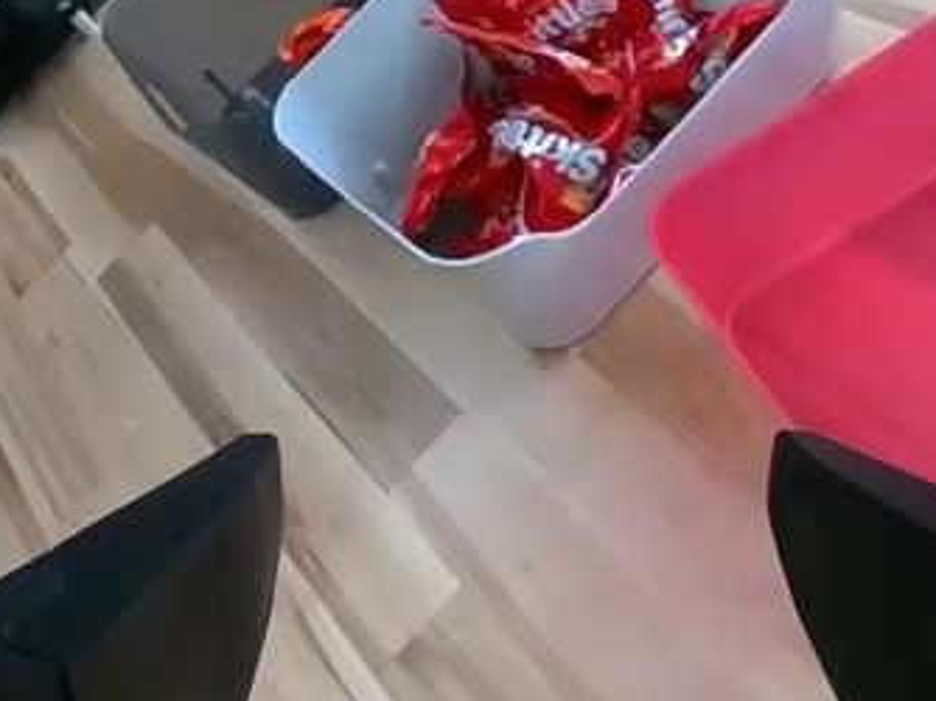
Input: Homework: in the wrist camera image, how far above or below the gripper axis is the red candy packets at column 561, row 77?
Output: 0.020 m up.
Input: Range to the red candy packets at column 561, row 77?
Output: Roughly 0.330 m from the viewpoint.
Input: does the gripper need to shift right to line up with the red candy packets at column 561, row 77
Output: Yes.
